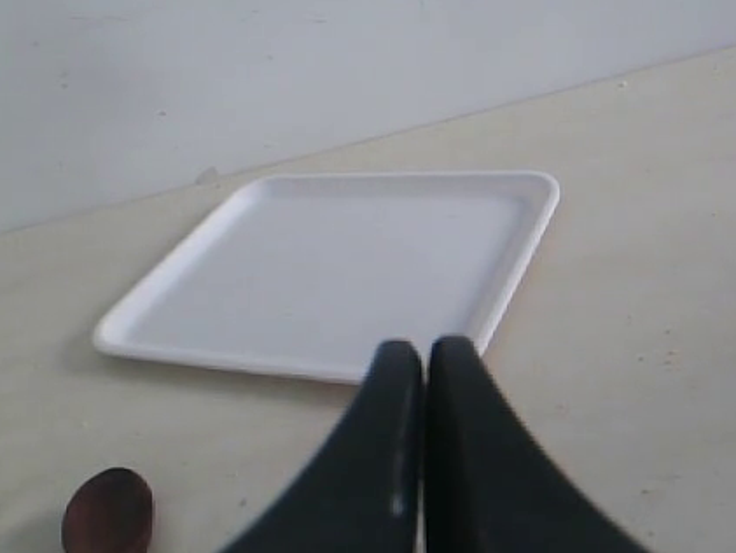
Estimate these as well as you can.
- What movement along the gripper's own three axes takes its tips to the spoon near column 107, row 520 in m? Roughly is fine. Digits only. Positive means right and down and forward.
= -0.14, 0.21, 0.21
